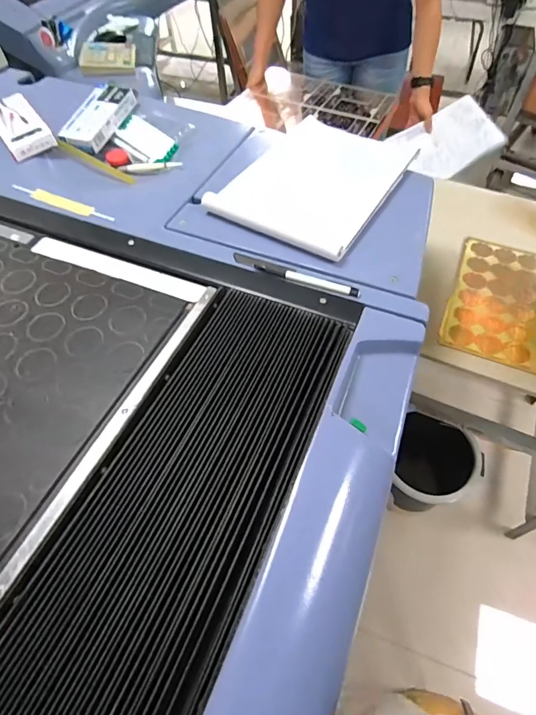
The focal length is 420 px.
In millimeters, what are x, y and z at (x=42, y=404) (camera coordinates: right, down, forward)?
(-230, 46, 448)

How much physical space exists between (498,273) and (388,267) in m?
0.423

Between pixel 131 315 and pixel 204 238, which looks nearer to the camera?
pixel 131 315

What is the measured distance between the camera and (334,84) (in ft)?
4.278

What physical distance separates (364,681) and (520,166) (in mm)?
2054

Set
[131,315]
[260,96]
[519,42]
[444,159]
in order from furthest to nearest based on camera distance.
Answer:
[519,42]
[260,96]
[444,159]
[131,315]

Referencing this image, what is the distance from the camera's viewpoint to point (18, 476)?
0.408m

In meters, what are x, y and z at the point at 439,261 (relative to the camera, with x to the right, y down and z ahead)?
(0.362, -0.203, 0.845)

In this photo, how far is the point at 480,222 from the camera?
0.868m

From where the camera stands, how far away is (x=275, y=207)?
1.908 feet

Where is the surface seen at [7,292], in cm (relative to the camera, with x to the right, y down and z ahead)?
(-32.1, -8.2, 53.4)

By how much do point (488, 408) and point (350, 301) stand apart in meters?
1.178

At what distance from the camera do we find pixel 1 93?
33.46 inches

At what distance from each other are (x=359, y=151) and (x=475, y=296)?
13.84 inches

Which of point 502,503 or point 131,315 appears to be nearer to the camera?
point 131,315

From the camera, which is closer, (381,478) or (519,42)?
(381,478)

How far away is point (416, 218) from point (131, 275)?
0.394 meters

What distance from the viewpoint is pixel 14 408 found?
449mm

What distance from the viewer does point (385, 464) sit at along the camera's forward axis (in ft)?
1.421

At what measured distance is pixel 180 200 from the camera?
0.625m

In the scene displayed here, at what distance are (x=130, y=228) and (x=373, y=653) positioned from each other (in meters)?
1.165

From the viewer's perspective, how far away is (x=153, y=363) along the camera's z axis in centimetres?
46.5

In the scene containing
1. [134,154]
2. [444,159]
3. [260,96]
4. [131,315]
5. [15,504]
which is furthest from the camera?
[260,96]
